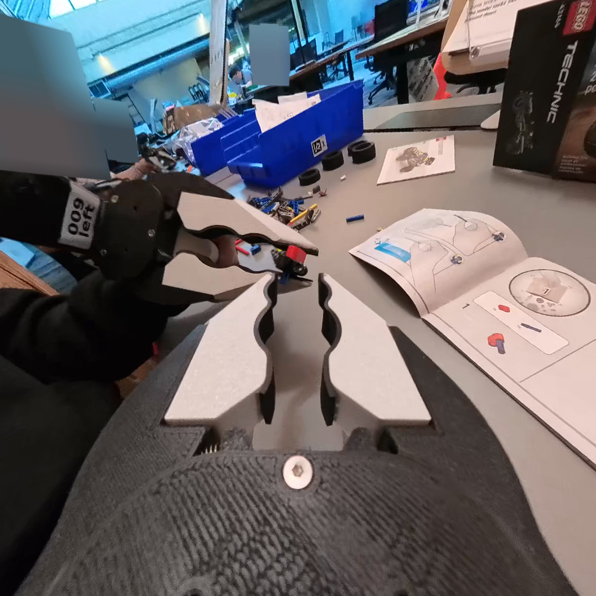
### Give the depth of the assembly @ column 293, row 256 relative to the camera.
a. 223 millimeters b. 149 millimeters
b. 149 millimeters

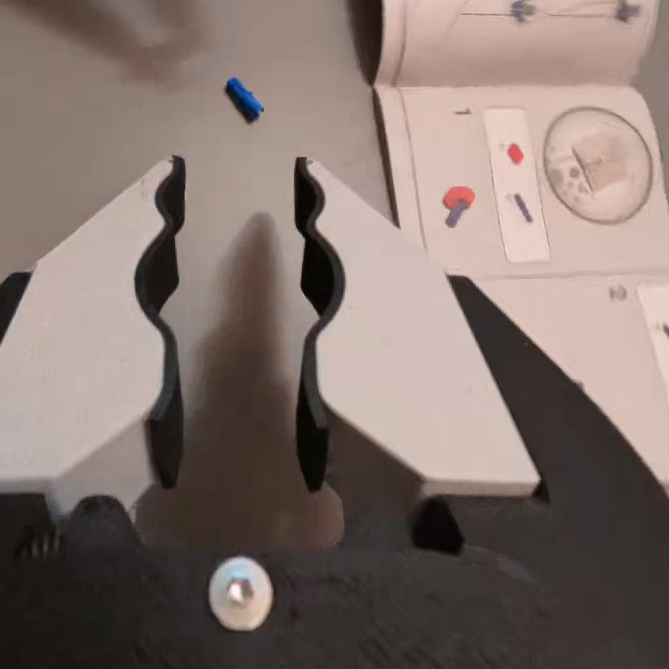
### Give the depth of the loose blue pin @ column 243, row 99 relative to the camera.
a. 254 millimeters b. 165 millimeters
b. 165 millimeters

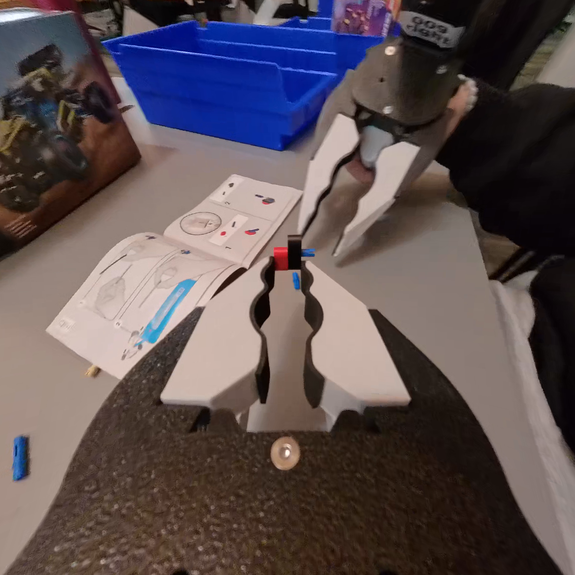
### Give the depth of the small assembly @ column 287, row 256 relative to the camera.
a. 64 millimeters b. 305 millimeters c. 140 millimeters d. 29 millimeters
c. 140 millimeters

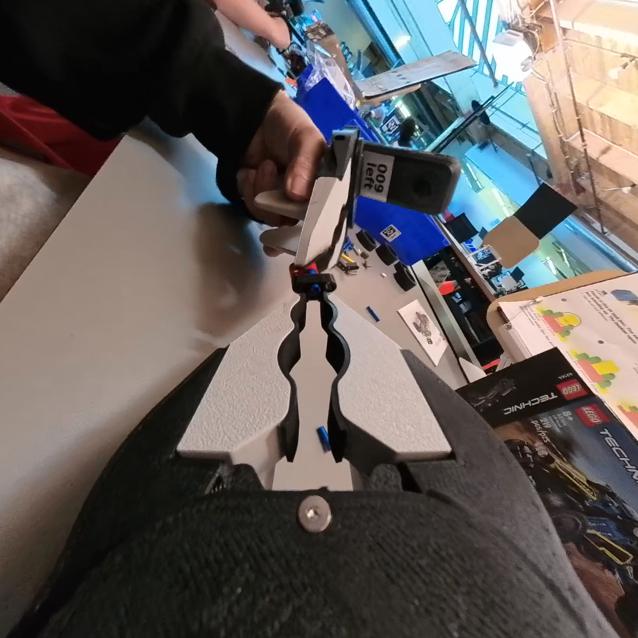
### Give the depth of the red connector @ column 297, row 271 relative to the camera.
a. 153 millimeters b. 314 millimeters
a. 153 millimeters

